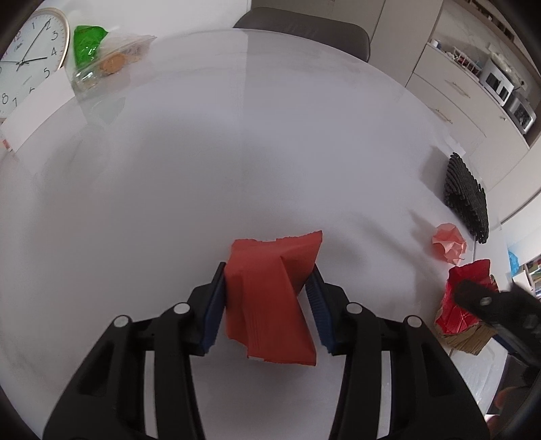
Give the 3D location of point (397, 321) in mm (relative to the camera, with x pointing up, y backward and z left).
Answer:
(-73, -118, -95)

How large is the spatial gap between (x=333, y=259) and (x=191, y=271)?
0.307ft

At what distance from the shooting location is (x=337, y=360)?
0.341ft

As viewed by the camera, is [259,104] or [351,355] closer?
[351,355]

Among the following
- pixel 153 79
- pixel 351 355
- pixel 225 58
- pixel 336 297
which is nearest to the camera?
pixel 351 355

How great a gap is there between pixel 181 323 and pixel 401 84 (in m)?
1.87

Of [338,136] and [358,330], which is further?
[338,136]

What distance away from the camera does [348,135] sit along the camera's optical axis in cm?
20.0

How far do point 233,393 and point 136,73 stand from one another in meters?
0.45

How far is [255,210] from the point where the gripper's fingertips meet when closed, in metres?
0.05

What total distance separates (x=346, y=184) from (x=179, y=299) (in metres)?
0.15

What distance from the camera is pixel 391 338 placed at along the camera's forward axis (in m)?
0.06

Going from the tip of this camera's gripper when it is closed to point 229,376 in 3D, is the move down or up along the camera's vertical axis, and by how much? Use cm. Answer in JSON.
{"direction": "down", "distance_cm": 5.5}

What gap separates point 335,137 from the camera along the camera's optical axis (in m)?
0.20

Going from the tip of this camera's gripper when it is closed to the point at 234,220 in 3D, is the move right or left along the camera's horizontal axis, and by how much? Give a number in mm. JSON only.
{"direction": "left", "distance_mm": 22}

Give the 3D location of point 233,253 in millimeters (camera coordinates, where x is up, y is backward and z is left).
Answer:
(-17, -107, 18)

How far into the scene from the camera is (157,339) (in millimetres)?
55

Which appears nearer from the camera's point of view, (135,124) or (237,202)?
(237,202)

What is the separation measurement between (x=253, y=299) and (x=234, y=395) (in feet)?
0.22

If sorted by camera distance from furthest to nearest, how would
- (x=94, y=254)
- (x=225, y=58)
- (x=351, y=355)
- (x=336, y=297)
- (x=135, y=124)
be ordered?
(x=225, y=58) > (x=135, y=124) > (x=94, y=254) > (x=336, y=297) > (x=351, y=355)

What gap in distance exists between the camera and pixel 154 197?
142 mm

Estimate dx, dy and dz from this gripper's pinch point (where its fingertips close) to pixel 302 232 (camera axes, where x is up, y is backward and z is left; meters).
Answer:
(0.027, -0.012, -0.025)

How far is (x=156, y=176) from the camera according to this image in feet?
0.49

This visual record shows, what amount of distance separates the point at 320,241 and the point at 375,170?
0.12 meters

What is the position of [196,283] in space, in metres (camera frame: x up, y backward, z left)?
(-0.038, -0.118, 0.043)

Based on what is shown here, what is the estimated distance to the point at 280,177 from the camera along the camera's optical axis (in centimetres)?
16.2

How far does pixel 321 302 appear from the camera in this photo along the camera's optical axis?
0.08 meters
